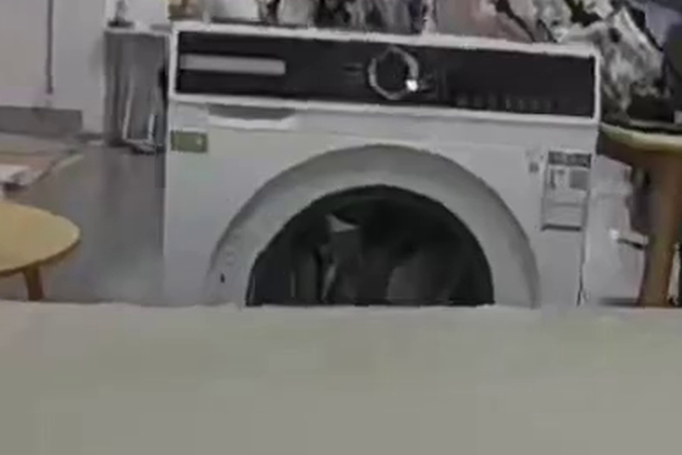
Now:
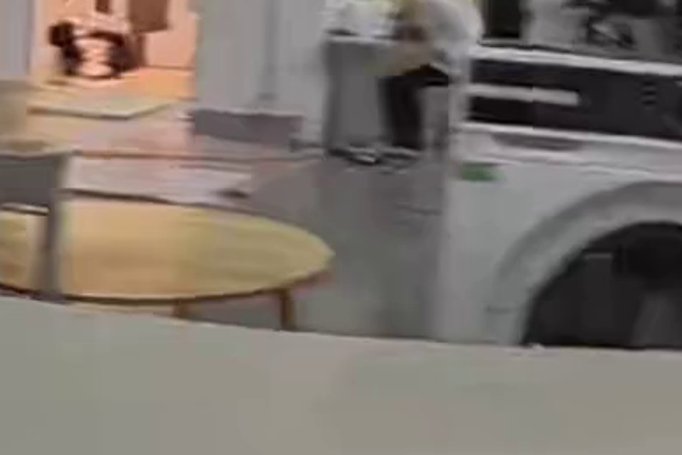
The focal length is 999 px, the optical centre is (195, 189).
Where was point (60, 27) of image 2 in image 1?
out of view
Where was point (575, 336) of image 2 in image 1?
[300, 299]
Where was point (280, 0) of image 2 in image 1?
out of view
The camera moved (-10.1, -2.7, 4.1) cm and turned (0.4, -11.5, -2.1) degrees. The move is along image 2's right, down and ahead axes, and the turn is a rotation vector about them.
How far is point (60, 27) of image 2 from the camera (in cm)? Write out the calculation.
Same point in image 1: out of view, so can't triangulate
Depth by eye: about 648.7 cm
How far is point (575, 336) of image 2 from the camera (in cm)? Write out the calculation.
Same point in image 1: (300, 299)
Lens distortion: too large to triangulate
Depth by eye: about 127.5 cm
